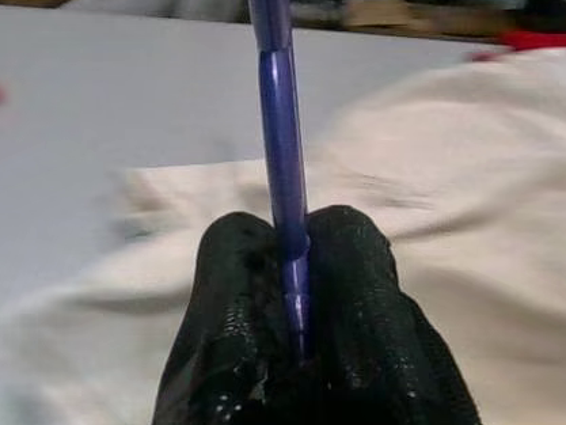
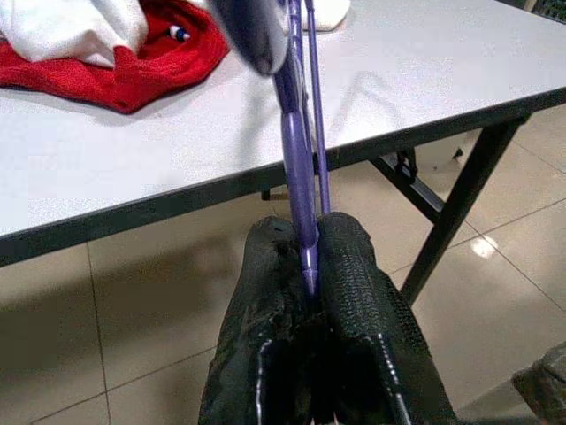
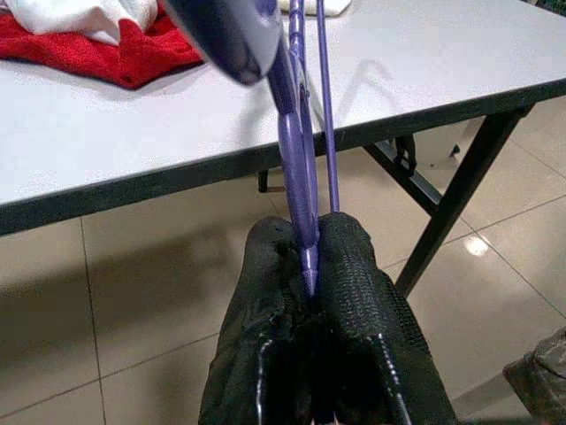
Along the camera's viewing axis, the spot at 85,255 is 931 mm out.
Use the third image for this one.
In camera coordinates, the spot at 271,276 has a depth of 68 mm.
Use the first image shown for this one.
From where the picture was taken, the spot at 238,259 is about 78 mm away.
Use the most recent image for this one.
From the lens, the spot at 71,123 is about 175 mm away.
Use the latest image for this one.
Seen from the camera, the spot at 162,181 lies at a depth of 162 mm.
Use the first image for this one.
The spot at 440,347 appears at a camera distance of 67 mm.
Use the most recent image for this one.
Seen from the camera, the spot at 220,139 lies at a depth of 177 mm.
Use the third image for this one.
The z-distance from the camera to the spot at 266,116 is 194 mm.
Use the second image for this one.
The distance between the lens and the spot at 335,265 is 68 mm.
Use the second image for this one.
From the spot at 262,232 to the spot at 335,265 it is 21 mm.
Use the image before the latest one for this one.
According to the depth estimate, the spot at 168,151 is 183 mm from the camera.
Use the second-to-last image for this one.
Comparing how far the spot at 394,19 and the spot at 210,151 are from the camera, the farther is the spot at 394,19.
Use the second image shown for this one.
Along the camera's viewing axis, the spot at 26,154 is 174 mm out.
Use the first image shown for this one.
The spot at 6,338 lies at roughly 224 mm from the camera.
